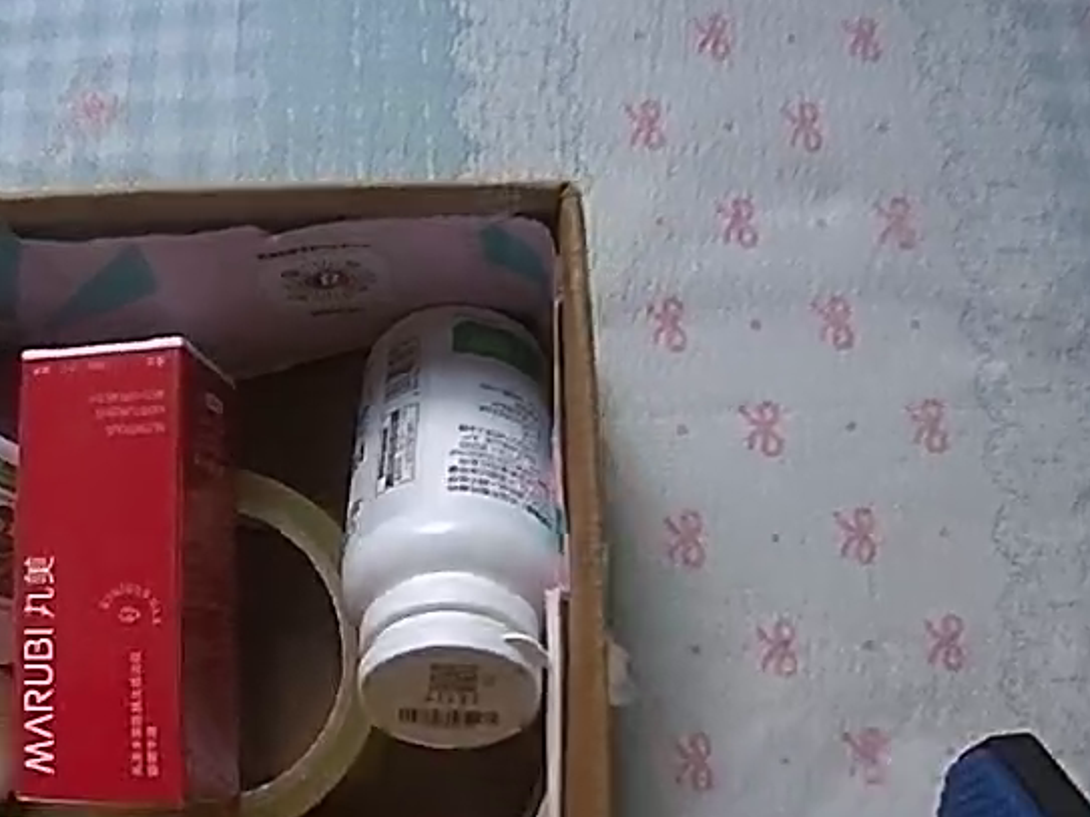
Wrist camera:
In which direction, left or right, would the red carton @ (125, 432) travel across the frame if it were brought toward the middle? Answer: right
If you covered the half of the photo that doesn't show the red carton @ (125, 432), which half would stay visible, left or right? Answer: left
